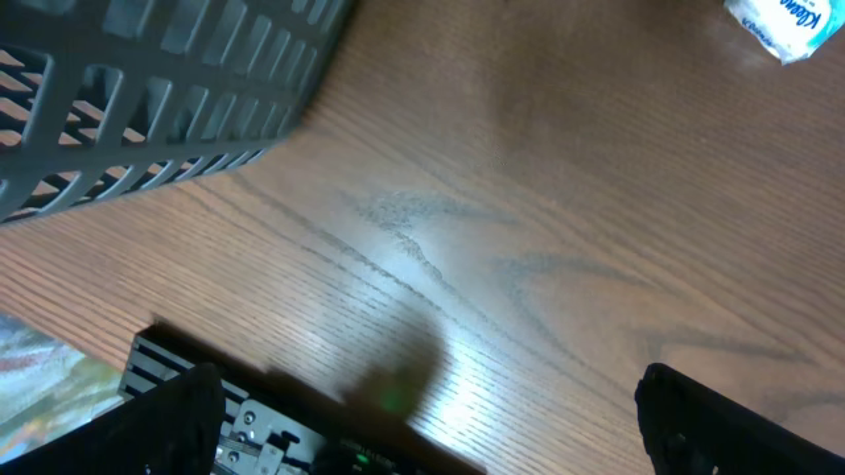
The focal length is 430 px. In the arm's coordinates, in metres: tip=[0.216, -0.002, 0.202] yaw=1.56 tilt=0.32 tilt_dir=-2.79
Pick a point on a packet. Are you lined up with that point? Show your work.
Packet: at (794, 25)
Going straight down, the gripper lands at: (459, 240)
Error right in the picture ~ 0.181 m
Error up in the picture ~ 0.129 m
Picture right, in the arm's axes = (cos(yaw), sin(yaw)) = (cos(1.56), sin(1.56)) = (0.011, 1.000)
Picture up, in the arm's axes = (-sin(yaw), cos(yaw)) = (-1.000, 0.011)
Move = error right * picture right + error up * picture up = 0.181 * (0.011, 1.000) + 0.129 * (-1.000, 0.011) = (-0.127, 0.182) m
Goal = tip + move = (0.216, -0.002) + (-0.127, 0.182) = (0.089, 0.180) m
Distance to move = sqrt((-0.127)**2 + 0.182**2) = 0.222 m
Lined up (within 0.02 m)? 0.222 >= 0.02, so no
